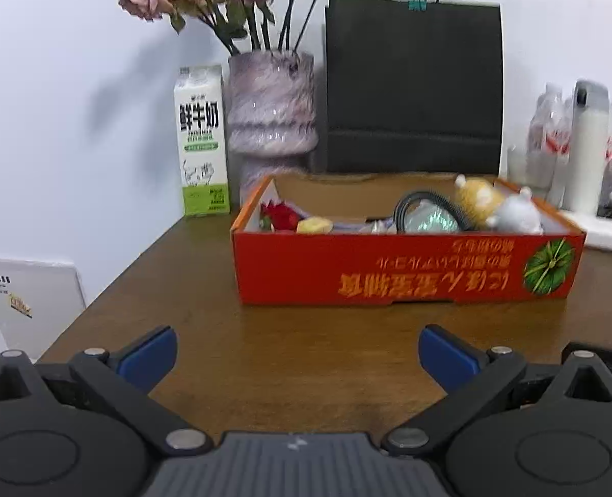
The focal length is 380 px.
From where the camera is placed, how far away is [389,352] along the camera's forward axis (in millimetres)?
272

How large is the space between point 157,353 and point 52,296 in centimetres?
90.6

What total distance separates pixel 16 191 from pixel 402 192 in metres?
0.855

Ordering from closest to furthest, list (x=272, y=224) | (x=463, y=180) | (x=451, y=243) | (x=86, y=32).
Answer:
(x=451, y=243), (x=272, y=224), (x=463, y=180), (x=86, y=32)

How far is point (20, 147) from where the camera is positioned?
26.34 inches

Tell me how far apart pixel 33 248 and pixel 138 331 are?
71.3 cm

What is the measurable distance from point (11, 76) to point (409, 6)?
2.728ft

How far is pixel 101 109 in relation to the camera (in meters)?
0.631

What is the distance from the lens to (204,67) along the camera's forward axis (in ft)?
1.723

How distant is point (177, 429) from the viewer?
0.207 ft

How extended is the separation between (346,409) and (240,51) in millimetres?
501

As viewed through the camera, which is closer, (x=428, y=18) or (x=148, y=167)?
(x=428, y=18)

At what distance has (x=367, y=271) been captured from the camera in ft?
1.022

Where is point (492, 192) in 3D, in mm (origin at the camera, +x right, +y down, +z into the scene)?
(217, -63, 402)

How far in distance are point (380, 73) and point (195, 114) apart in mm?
274

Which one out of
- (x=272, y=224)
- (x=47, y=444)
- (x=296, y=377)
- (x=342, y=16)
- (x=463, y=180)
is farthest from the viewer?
(x=342, y=16)

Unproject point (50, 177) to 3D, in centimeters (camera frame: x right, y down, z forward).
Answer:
(-56.5, -15.1, 69.4)

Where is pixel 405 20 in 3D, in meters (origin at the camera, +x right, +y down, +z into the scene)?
(0.142, -0.319, 0.453)

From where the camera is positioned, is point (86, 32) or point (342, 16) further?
point (86, 32)

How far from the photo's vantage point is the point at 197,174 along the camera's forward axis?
557 mm

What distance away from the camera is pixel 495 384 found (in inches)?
3.09

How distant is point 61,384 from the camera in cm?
7.8
